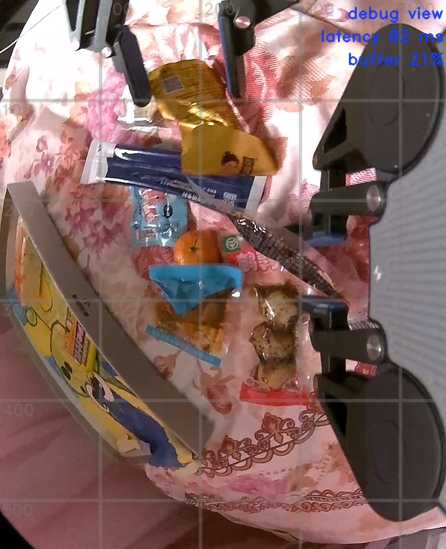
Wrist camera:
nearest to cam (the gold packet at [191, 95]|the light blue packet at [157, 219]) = The gold packet.
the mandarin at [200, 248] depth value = 18.4 centimeters.
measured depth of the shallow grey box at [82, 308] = 18.9 centimeters.
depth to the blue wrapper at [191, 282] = 18.3 centimeters.
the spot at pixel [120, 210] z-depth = 22.8 centimeters.
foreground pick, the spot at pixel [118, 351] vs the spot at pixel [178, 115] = The spot at pixel [178, 115].
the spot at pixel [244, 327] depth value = 20.3 centimeters.
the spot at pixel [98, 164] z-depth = 19.4 centimeters.
